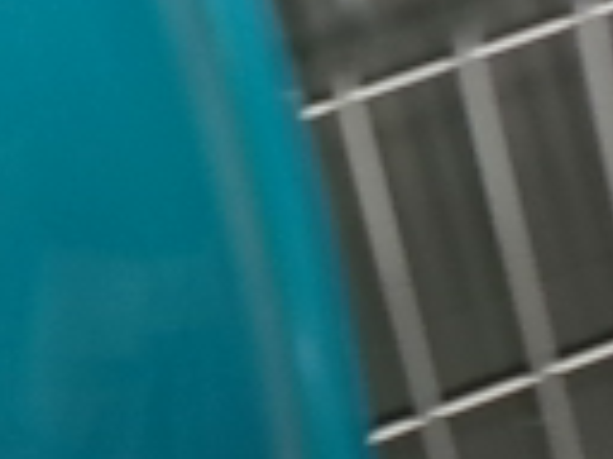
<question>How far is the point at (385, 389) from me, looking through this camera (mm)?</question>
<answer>Around 375 mm</answer>
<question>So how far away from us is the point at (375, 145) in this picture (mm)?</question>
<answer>Around 364 mm</answer>
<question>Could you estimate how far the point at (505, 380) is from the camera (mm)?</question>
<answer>Around 381 mm</answer>
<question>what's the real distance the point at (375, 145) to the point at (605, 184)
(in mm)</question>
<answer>Around 61 mm</answer>
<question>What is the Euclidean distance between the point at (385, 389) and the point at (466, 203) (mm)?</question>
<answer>Around 52 mm</answer>
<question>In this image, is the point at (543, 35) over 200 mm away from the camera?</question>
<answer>Yes</answer>
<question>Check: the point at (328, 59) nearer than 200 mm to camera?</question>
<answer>No</answer>
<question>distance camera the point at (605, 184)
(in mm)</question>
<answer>Around 377 mm</answer>
